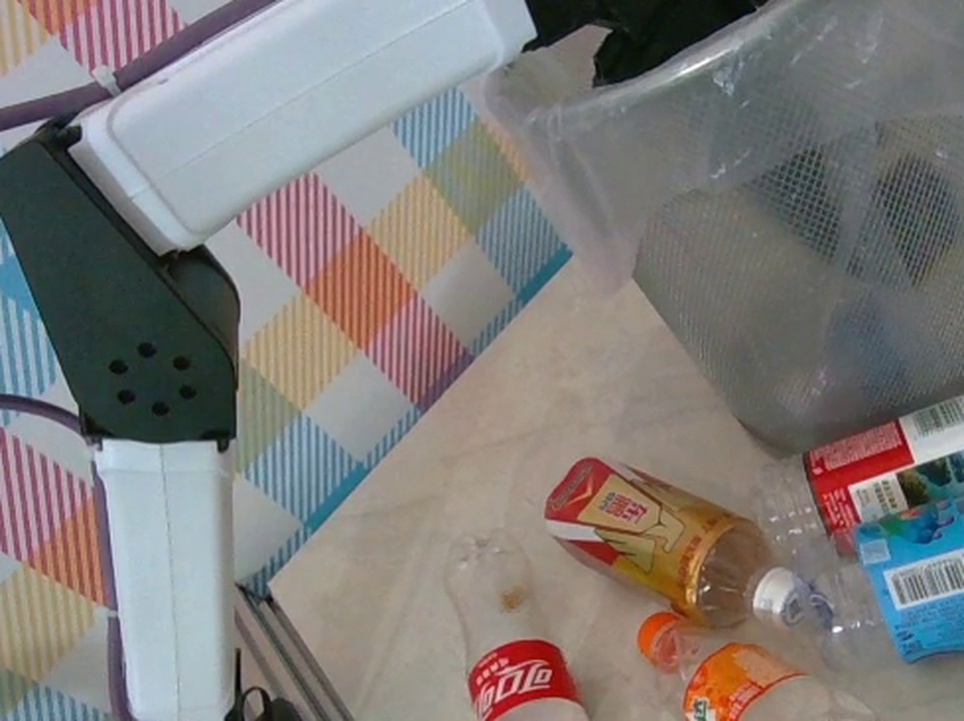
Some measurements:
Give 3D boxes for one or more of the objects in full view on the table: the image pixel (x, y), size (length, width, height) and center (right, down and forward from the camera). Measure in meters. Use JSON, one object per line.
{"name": "bottle with orange label", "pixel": [714, 566], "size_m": [0.180, 0.061, 0.067], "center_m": [0.118, 0.119, 0.437]}

